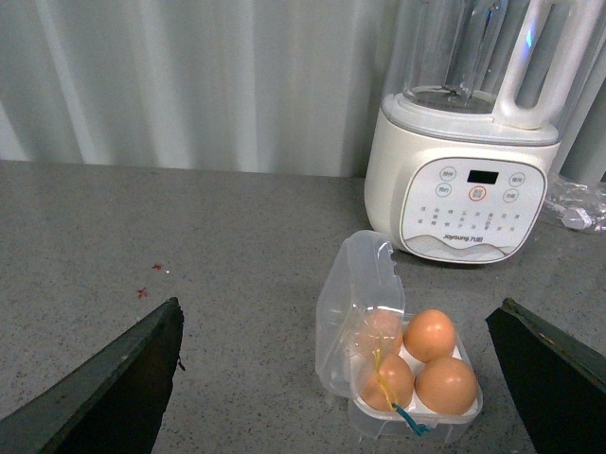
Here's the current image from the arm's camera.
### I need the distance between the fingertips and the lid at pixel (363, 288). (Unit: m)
0.145

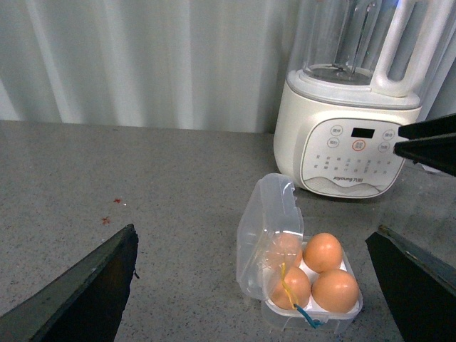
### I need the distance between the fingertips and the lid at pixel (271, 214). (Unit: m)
0.139

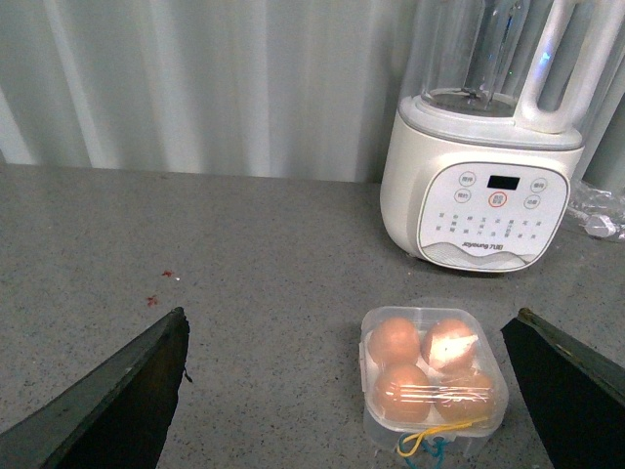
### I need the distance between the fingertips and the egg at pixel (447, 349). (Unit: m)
0.242

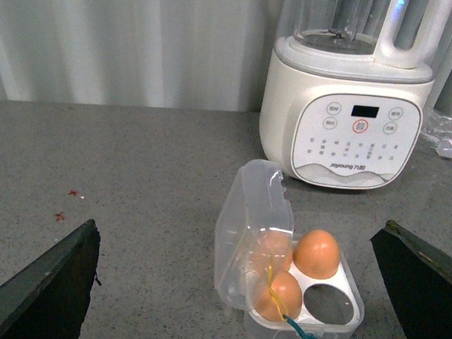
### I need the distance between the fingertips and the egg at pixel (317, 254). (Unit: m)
0.236

